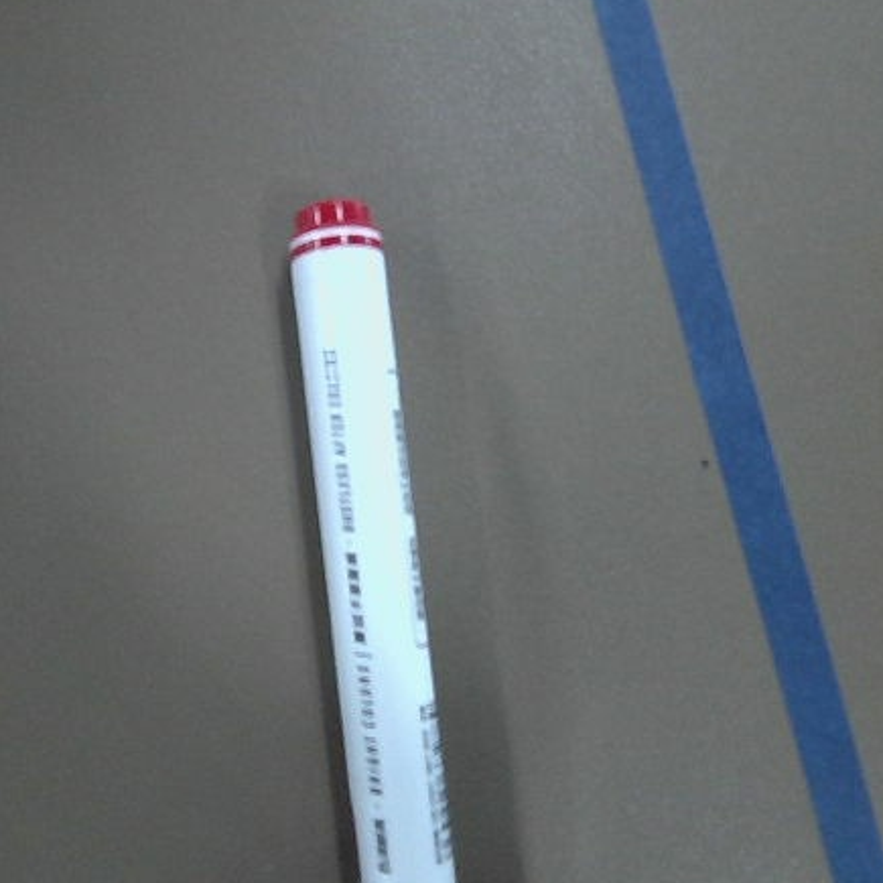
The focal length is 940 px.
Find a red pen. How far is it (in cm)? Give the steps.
Location: (372, 607)
Edge pixels: (325, 573), (419, 562)
Apparent size = √((419 - 325)² + (573 - 562)²) = 95 px
Actual size ≈ 1.4 cm
Distance = focal length · actual size / apparent size = 940 · 1.4 / 95 = 13.9 cm
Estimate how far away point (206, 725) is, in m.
0.150
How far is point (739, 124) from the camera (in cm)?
16.1
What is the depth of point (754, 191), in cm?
16.0
